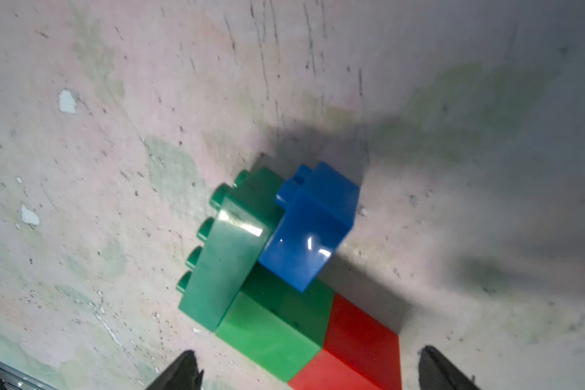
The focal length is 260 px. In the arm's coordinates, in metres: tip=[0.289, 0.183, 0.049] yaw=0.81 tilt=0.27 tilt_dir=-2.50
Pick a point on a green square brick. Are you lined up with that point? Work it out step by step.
Green square brick: at (274, 324)
Going straight down, the gripper lands at: (312, 329)
Offset right in the image ≈ -0.015 m
Offset up in the image ≈ 0.004 m
Image right, in the arm's axes = (cos(yaw), sin(yaw)) = (cos(0.81), sin(0.81)) = (0.689, 0.724)
Image up, in the arm's axes = (-sin(yaw), cos(yaw)) = (-0.724, 0.689)
Move = offset right × image right + offset up × image up = -0.015 × (0.689, 0.724) + 0.004 × (-0.724, 0.689) = (-0.013, -0.008) m
Goal = tip + move = (0.289, 0.183) + (-0.013, -0.008) = (0.276, 0.175) m
Distance to move = √((-0.013)² + (-0.008)²) = 0.015 m
Lined up (within 0.02 m)? 0.015 < 0.02, so yes
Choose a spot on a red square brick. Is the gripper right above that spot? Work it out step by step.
Red square brick: at (350, 381)
Going straight down, the gripper lands at: (312, 329)
Offset right in the image ≈ 0.017 m
Offset up in the image ≈ -0.020 m
Image right, in the arm's axes = (cos(yaw), sin(yaw)) = (cos(0.81), sin(0.81)) = (0.689, 0.724)
Image up, in the arm's axes = (-sin(yaw), cos(yaw)) = (-0.724, 0.689)
Move = offset right × image right + offset up × image up = 0.017 × (0.689, 0.724) + (-0.020) × (-0.724, 0.689) = (0.026, -0.001) m
Goal = tip + move = (0.289, 0.183) + (0.026, -0.001) = (0.315, 0.182) m
Distance to move = √(0.026² + (-0.001)²) = 0.026 m
Lined up (within 0.02 m)? 0.026 ≥ 0.02, so no
